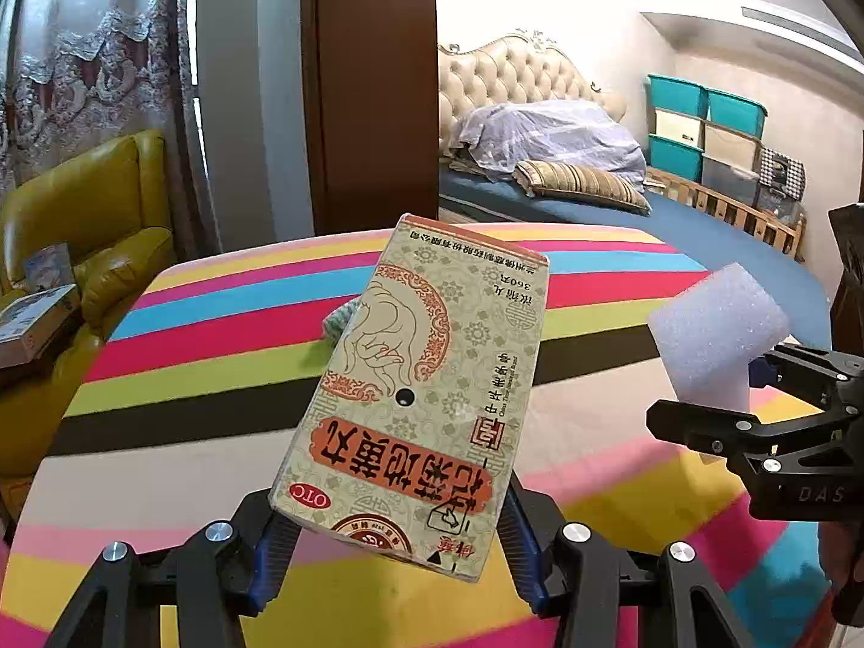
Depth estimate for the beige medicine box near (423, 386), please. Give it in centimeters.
9.5 centimeters from the camera.
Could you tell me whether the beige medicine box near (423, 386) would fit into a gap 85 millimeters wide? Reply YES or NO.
YES
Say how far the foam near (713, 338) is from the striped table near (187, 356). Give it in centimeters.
34.1 centimeters
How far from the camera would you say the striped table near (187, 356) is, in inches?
Roughly 10.5 inches.
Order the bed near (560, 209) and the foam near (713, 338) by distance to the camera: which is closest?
the foam
